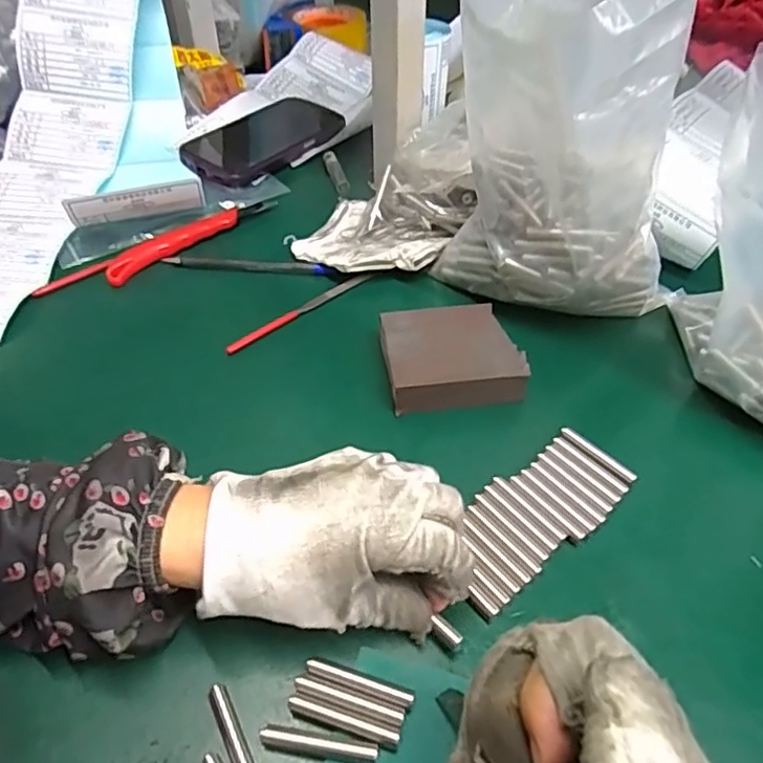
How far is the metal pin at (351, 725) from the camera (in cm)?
25.5
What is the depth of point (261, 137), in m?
0.605
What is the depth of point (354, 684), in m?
0.263
